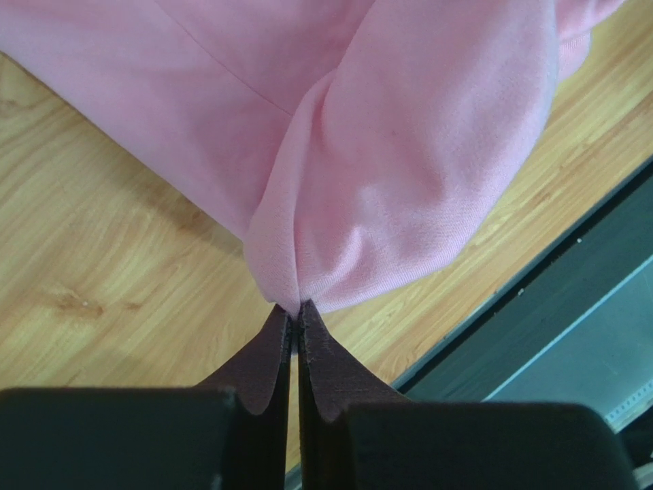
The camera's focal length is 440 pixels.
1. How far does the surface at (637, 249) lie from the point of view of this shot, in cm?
48 cm
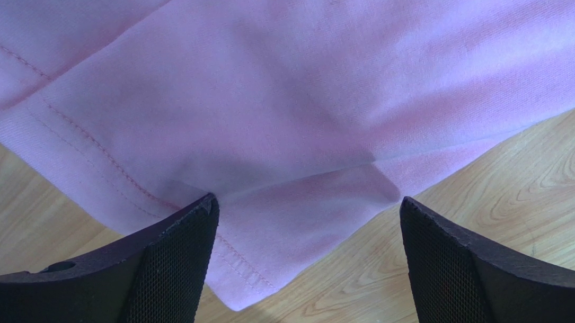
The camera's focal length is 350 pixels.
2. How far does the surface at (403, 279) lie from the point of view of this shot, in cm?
21 cm
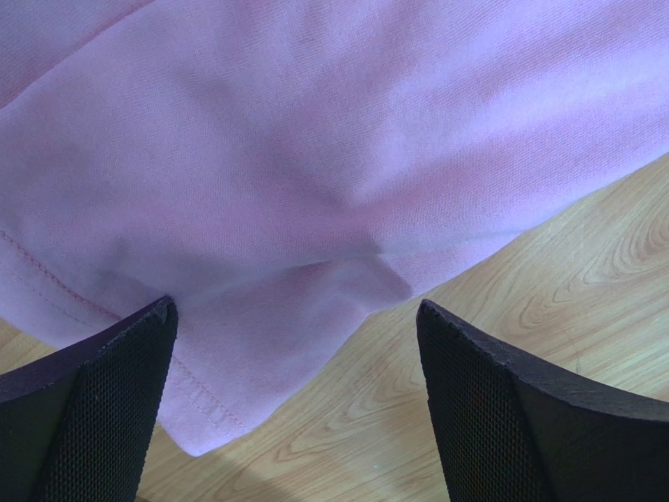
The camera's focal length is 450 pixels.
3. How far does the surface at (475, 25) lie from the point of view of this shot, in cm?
12 cm
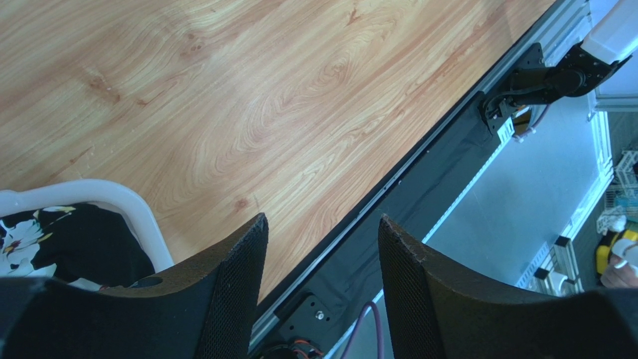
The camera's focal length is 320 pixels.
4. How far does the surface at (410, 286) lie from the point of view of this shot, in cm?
9 cm
